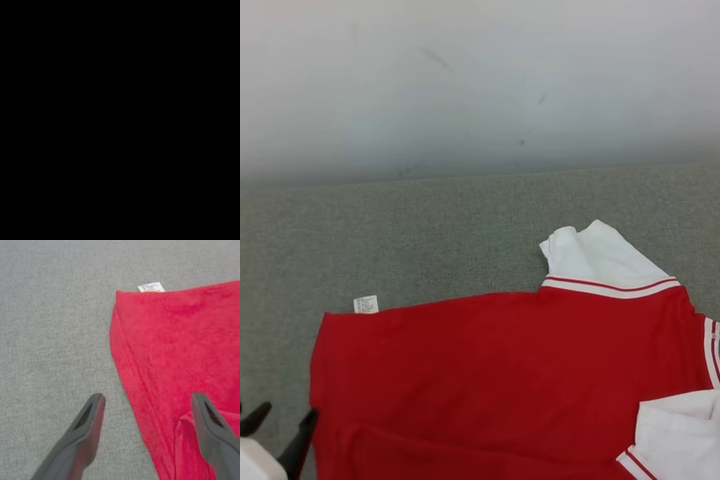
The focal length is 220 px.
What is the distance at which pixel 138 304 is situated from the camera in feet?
0.712

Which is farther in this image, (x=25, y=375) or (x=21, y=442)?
(x=25, y=375)

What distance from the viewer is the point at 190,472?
135mm

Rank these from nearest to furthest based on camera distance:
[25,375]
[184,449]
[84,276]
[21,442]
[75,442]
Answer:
1. [75,442]
2. [184,449]
3. [21,442]
4. [25,375]
5. [84,276]

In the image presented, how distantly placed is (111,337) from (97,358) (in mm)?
25

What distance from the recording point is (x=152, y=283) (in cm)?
24.4

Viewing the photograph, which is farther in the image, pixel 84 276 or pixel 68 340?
pixel 84 276

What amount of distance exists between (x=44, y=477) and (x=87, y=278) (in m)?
0.230

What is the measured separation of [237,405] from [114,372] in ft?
0.346

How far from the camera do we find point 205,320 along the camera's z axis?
0.209 m

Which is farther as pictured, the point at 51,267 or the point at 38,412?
the point at 51,267

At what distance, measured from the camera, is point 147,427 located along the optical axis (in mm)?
159

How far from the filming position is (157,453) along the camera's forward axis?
0.487 ft

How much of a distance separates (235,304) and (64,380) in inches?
7.36

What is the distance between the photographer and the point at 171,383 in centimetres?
17.4

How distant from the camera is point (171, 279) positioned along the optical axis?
248mm

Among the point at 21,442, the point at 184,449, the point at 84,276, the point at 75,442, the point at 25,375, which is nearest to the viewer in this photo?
the point at 75,442

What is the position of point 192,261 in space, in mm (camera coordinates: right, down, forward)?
(90, -120, 267)

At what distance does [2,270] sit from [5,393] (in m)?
0.167

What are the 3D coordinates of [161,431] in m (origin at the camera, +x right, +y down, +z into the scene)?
(0.031, 0.053, 0.153)

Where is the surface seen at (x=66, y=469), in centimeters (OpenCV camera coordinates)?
(-1.6, 3.4, 6.5)

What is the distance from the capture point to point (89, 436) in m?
0.079

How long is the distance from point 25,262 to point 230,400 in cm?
27.6
